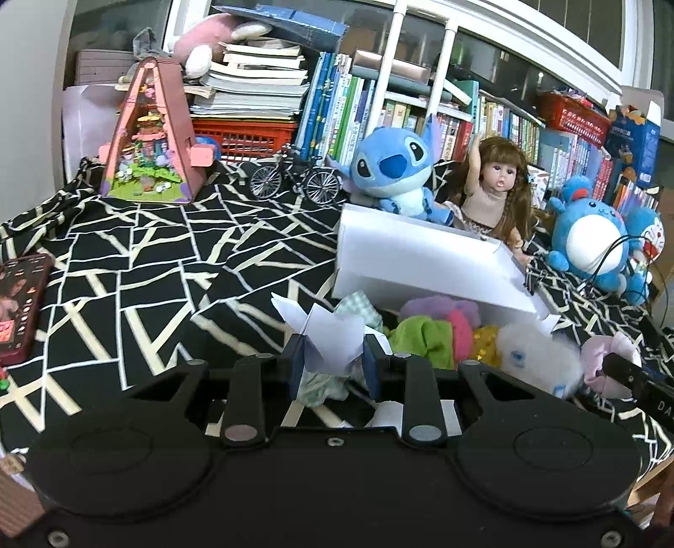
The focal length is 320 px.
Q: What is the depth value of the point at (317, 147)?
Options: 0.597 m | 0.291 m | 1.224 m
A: 0.597 m
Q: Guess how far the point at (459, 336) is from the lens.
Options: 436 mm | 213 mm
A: 213 mm
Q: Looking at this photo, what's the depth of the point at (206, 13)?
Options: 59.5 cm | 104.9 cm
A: 59.5 cm
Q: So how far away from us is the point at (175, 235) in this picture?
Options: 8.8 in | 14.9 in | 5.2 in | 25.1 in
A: 14.9 in
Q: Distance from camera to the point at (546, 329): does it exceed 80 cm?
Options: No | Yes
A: No
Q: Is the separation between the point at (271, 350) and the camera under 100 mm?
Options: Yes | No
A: No
